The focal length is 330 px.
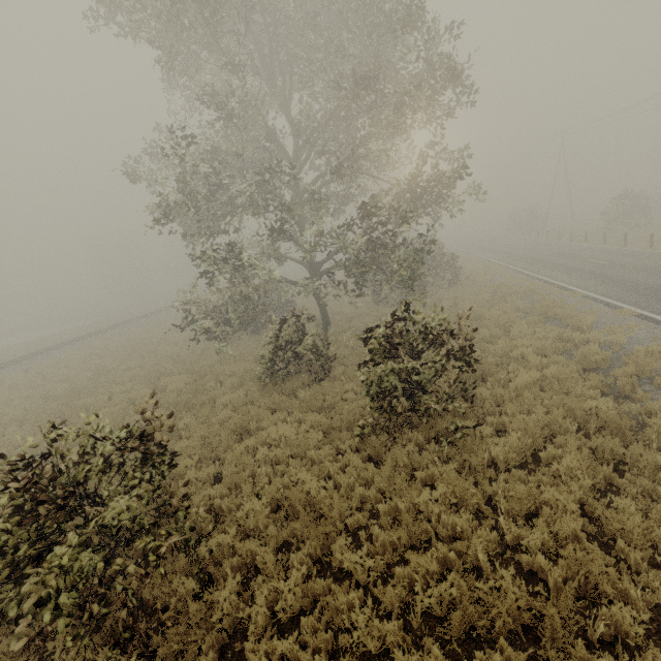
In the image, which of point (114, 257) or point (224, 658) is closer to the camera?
point (224, 658)

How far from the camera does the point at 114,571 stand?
3998 millimetres

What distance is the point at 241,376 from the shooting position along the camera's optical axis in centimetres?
1401

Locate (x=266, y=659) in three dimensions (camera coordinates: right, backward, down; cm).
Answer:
(-79, -412, 410)

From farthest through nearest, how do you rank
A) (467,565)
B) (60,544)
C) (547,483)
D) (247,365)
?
1. (247,365)
2. (547,483)
3. (467,565)
4. (60,544)

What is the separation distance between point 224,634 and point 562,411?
736cm

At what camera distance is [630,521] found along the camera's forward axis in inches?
183

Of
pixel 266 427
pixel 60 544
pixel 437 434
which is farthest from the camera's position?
pixel 266 427

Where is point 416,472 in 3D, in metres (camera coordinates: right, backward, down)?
(1.72, -6.61, 2.84)

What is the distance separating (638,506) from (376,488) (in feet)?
13.9

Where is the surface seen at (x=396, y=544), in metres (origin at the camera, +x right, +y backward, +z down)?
(1.07, -5.41, 3.51)

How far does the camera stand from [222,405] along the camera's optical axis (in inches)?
455

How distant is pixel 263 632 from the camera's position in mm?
4570

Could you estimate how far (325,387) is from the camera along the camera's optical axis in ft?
35.8

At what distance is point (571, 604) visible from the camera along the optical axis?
3.86 metres

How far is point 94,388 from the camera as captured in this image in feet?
52.5

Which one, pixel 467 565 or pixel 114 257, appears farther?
pixel 114 257

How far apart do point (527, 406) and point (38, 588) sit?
29.1 feet

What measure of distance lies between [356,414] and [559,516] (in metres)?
4.59

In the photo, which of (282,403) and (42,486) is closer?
(42,486)

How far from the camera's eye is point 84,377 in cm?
1802

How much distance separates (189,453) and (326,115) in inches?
625
